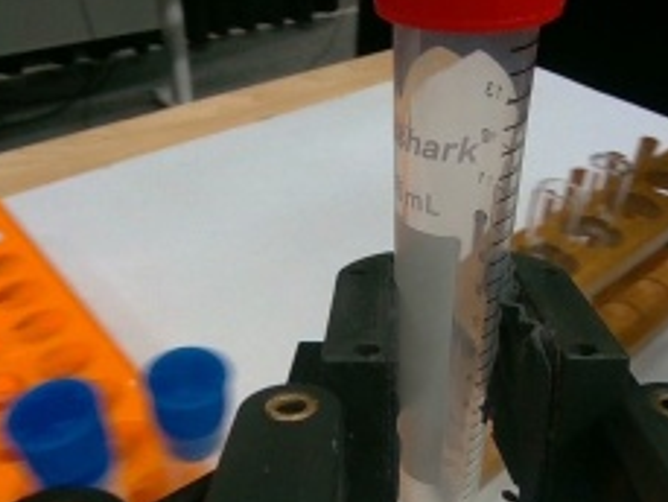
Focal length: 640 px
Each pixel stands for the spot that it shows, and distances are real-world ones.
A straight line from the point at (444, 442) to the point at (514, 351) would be 19 mm long.
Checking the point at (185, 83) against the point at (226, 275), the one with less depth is the point at (226, 275).
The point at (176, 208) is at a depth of 389 mm.
